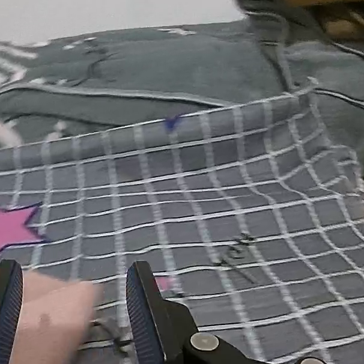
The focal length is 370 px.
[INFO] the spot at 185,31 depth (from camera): 74.6 cm.
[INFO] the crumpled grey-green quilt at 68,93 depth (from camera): 50.0 cm.
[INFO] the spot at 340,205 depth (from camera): 40.2 cm.
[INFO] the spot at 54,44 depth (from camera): 63.3 cm.
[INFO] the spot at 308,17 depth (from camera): 50.0 cm.
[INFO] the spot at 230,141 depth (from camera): 47.1 cm.
